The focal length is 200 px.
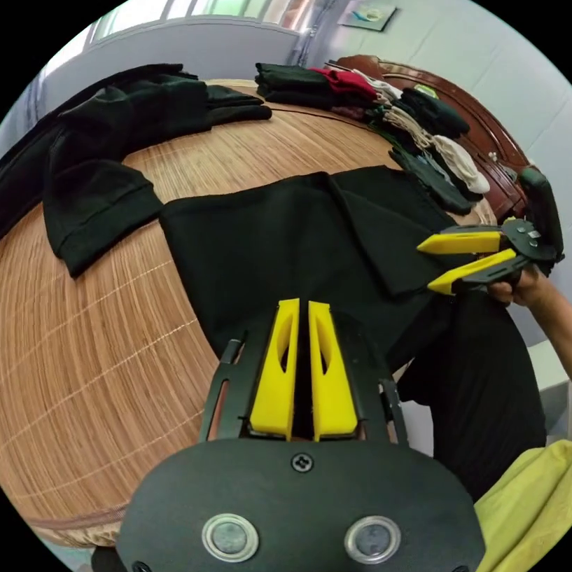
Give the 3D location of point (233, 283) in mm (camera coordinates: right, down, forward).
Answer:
(-47, -2, 174)

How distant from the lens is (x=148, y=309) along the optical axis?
0.156 m

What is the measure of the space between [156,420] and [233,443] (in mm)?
122

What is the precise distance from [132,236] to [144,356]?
5.51 inches

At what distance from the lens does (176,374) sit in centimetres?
13.5

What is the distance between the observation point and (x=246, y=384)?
0.070m

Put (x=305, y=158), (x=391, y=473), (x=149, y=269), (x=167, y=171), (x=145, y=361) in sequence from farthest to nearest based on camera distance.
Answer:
1. (x=305, y=158)
2. (x=167, y=171)
3. (x=149, y=269)
4. (x=145, y=361)
5. (x=391, y=473)

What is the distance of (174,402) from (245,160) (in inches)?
14.19

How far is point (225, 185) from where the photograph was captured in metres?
0.261

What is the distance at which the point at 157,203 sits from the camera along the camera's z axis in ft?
0.691

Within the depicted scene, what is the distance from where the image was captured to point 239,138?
360 millimetres

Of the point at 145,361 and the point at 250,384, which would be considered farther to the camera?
the point at 145,361

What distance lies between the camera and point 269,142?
37.8 centimetres

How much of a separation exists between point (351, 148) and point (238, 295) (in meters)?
0.591

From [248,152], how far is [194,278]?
29.4 cm

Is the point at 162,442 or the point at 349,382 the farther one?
the point at 162,442

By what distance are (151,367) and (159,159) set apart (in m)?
0.338

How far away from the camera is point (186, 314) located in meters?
0.162

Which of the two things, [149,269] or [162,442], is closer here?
[162,442]

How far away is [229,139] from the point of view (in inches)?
13.75

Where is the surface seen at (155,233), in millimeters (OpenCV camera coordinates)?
(-148, -63, 197)

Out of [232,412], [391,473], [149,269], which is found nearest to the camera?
[391,473]

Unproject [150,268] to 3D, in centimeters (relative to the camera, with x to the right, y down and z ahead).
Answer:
(-13.7, -2.1, 17.6)
